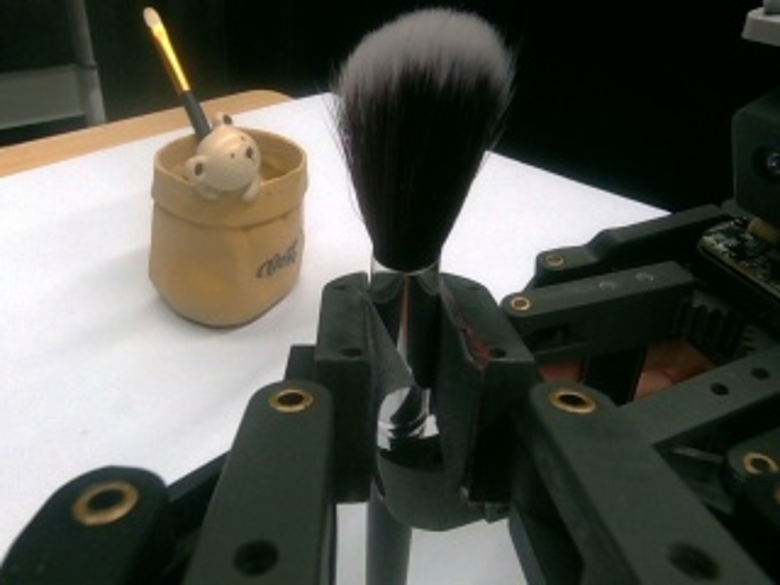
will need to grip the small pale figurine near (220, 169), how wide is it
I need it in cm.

3.1

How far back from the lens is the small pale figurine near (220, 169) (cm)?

21.7

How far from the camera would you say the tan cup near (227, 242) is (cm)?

24.7

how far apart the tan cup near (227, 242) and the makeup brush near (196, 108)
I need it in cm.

7.9

